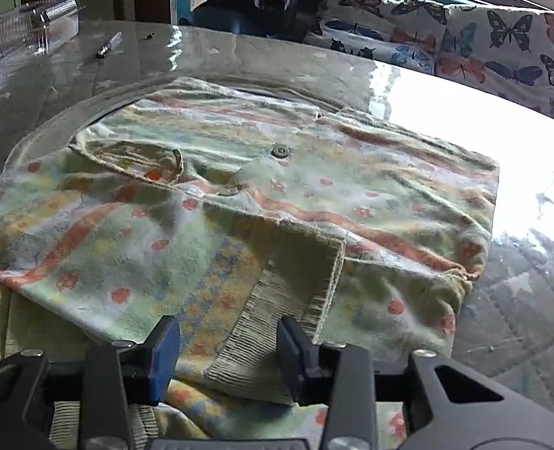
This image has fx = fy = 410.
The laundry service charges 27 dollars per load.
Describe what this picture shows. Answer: A pale, multicolored garment with stripes and red dots lies partly folded on a shiny gray surface, with dark gripper fingers in the foreground and butterfly-patterned fabric behind.
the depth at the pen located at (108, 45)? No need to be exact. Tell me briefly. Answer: Roughly 531 millimetres.
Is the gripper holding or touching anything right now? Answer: Its fingers are over the patterned garment, but it's not clear whether they are touching it.
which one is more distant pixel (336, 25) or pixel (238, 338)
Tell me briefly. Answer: Looks like pixel (336, 25).
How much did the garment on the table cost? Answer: I can't tell from the photo.
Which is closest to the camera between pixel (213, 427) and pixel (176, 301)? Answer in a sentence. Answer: Pixel (213, 427) is nearer.
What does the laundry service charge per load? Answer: It charges 27 dollars per load.
